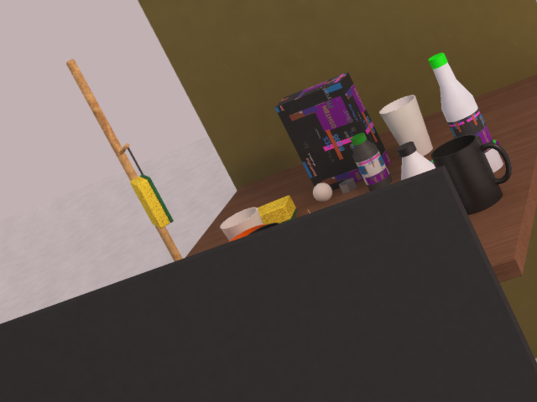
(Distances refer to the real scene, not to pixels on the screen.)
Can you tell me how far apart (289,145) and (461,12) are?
0.525m

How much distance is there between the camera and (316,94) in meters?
2.377

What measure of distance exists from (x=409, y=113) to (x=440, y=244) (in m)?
0.848

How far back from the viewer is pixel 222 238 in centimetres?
252.2

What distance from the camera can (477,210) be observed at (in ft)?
6.380

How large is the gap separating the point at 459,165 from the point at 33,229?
5559 mm

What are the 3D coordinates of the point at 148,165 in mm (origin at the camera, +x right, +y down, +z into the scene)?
(-757, -224, 7338)

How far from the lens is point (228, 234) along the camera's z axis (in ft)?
7.245

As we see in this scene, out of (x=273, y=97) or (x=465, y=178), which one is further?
(x=273, y=97)

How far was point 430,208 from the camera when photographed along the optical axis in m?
1.520

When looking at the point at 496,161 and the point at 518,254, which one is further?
the point at 496,161

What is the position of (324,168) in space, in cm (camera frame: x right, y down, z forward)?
(11.7, -6.8, 244.5)

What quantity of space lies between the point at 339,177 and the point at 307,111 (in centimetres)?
15.5

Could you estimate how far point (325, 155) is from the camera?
2.430 m

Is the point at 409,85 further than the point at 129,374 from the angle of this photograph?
Yes

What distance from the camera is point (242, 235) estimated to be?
86.05 inches

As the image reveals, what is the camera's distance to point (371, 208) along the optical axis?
154.5 cm
